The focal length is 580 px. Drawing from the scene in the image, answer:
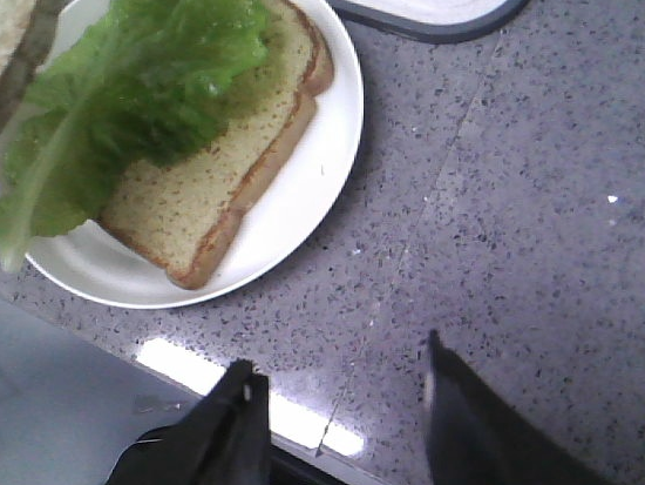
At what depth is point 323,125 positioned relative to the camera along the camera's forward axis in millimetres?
276

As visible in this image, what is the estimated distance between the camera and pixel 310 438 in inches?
9.57

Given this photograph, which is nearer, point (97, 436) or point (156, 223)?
point (156, 223)

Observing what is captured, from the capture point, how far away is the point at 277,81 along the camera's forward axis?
10.52 inches

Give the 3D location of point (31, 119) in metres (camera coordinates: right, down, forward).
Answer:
(-0.134, -0.057, 0.271)

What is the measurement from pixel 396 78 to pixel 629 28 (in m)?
0.108

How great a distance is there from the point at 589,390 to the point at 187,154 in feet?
0.649

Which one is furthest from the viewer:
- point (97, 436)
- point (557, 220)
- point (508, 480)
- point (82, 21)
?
point (97, 436)

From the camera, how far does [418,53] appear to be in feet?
0.930

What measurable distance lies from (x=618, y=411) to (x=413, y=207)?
0.116 metres

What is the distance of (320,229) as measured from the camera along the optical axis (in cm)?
26.7

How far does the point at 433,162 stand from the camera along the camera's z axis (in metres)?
0.266

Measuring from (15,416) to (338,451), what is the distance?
3.772ft

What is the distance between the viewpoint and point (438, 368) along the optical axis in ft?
0.338

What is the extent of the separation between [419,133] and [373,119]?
2.3cm

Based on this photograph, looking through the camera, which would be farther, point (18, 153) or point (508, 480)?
point (18, 153)

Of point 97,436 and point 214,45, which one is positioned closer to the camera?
point 214,45

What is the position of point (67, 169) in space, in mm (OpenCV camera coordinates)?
(-112, -32, 257)

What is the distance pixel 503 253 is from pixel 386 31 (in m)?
0.126

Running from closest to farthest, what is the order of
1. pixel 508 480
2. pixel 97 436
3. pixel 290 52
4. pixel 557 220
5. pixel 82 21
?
pixel 508 480, pixel 557 220, pixel 290 52, pixel 82 21, pixel 97 436

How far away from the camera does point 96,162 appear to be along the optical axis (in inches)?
10.43

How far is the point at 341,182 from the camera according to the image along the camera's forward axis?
0.248 metres

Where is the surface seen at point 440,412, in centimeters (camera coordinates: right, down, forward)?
(2.0, 2.9, 10.0)
